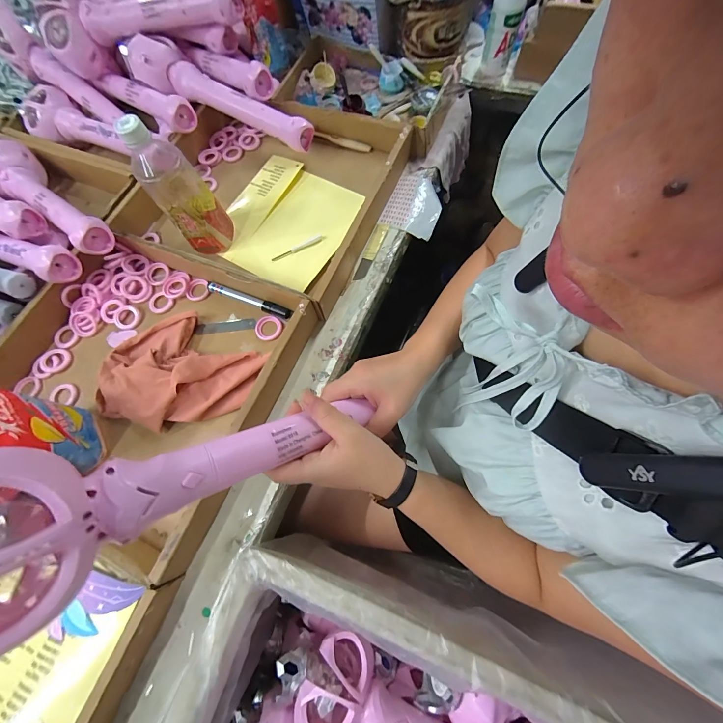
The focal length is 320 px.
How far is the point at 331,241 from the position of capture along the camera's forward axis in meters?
0.494

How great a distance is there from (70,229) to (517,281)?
1.848 feet

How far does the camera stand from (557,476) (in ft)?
0.725

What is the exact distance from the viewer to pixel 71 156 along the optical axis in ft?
1.775

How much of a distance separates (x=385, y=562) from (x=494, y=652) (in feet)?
1.017

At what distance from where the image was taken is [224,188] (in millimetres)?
566

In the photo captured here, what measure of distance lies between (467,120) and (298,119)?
31.7cm

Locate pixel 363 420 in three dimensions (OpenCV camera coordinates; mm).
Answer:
(2, 60, 326)

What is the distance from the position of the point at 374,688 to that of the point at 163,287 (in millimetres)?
598

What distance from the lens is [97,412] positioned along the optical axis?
42.9 centimetres

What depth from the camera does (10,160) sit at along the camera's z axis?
0.517 meters

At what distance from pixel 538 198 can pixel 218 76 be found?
598 mm

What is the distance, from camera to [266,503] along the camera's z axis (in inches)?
15.20

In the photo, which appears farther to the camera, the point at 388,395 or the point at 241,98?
the point at 241,98

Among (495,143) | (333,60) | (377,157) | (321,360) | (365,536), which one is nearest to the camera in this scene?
(321,360)

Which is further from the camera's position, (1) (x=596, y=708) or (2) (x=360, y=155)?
(2) (x=360, y=155)

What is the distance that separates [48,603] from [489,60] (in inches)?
34.85

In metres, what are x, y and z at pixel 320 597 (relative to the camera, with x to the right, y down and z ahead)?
(-0.040, 0.232, 0.315)

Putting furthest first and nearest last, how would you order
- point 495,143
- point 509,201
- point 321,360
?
point 495,143, point 321,360, point 509,201

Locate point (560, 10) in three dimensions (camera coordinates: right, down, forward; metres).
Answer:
(0.320, -0.565, 0.514)

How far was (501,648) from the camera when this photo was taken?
1.017 ft

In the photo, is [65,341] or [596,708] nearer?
[596,708]

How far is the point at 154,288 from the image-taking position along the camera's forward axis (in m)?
0.499
